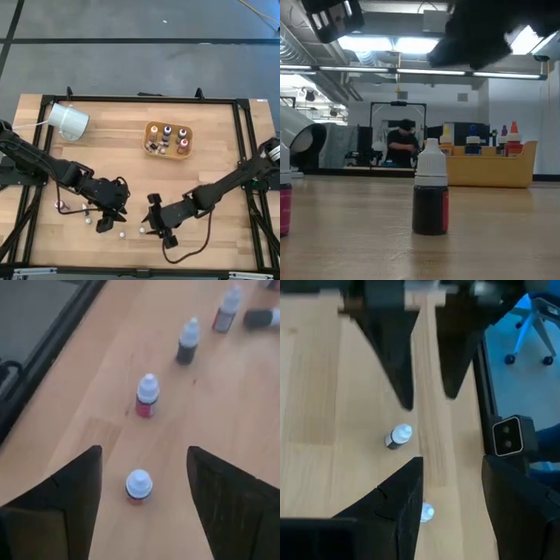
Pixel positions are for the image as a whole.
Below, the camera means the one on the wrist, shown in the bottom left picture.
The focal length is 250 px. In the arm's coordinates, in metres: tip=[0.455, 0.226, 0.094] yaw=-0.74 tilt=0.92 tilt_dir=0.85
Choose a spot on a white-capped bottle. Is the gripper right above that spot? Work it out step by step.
White-capped bottle: pixel (138, 488)
Going straight down, the gripper lands at: (141, 511)
Offset right in the image ≈ -0.003 m
Offset up in the image ≈ 0.007 m
Image right, in the arm's axes = (cos(yaw), sin(yaw)) = (cos(-0.74), sin(-0.74)) = (0.738, -0.674)
Image up, in the arm's axes = (-sin(yaw), cos(yaw)) = (0.674, 0.738)
Move = offset right × image right + offset up × image up = -0.003 × (0.738, -0.674) + 0.007 × (0.674, 0.738) = (0.003, 0.007) m
Target = tip + move = (0.455, 0.226) + (0.003, 0.007) = (0.458, 0.233) m
Length of the move = √(0.003² + 0.007²) = 0.008 m
Lined up (within 0.02 m)? 0.008 < 0.02, so yes
